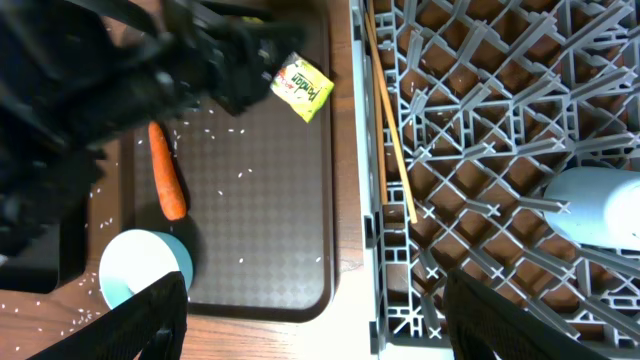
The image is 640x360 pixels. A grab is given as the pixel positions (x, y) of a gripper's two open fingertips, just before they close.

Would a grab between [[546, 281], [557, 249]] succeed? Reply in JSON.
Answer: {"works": true}

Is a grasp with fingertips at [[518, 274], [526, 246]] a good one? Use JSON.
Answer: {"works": false, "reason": "misses"}

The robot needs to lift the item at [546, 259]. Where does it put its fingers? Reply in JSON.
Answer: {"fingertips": [[545, 280], [558, 249]]}

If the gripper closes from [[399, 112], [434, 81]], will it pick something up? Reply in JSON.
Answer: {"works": true}

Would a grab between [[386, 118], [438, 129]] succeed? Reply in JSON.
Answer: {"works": false, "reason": "misses"}

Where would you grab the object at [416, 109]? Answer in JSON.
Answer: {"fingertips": [[402, 96], [436, 105]]}

